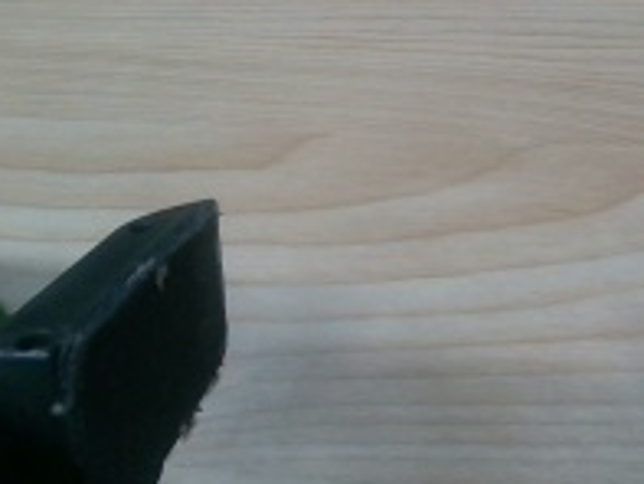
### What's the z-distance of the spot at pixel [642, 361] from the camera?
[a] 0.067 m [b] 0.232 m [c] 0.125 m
c

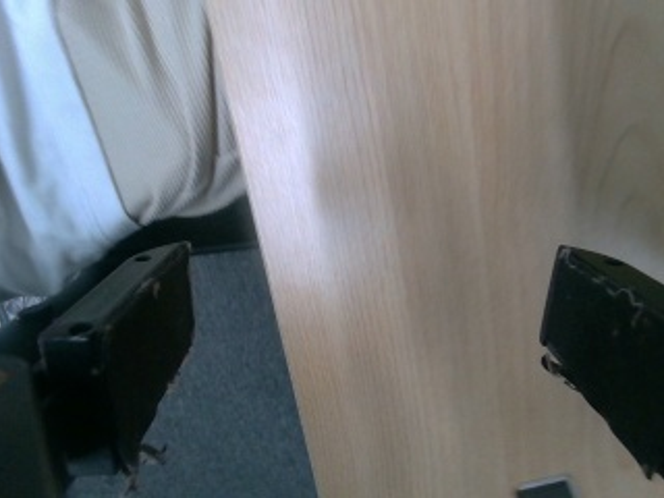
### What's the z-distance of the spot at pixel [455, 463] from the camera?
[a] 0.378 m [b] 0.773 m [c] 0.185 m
c

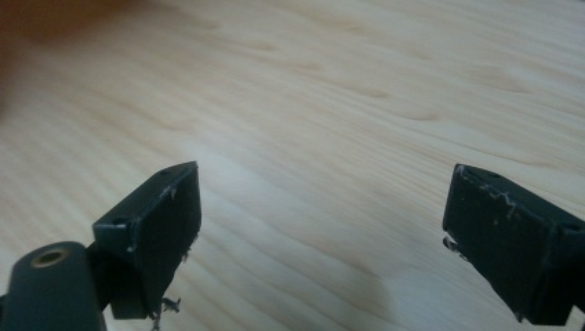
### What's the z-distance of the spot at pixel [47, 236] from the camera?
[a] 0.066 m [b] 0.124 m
b

